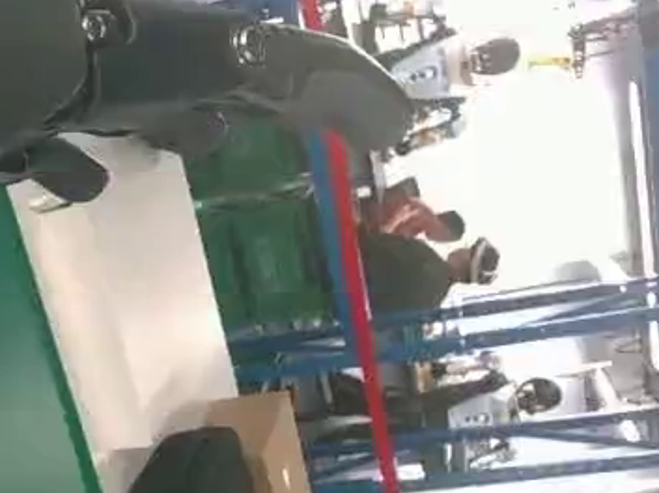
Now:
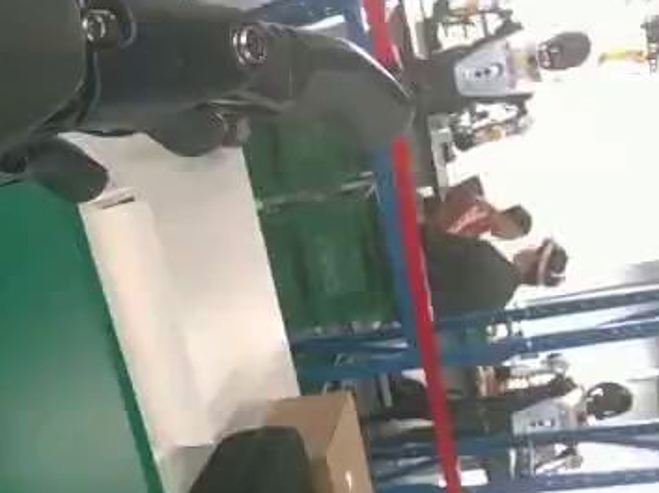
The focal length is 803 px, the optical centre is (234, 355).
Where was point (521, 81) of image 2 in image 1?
[455, 85]
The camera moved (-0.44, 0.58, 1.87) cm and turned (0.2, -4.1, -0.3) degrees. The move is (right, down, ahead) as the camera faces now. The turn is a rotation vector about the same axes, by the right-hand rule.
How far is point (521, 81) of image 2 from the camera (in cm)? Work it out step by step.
Same point in image 1: (455, 85)
Lens distortion: small
With the camera's turn undone = (455, 85) rotated by (-0.2, 4.1, 0.3) degrees = (519, 83)
Disparity in x = 519 - 521 = -2 px, too small to triangulate
Depth ≈ 316.2 cm
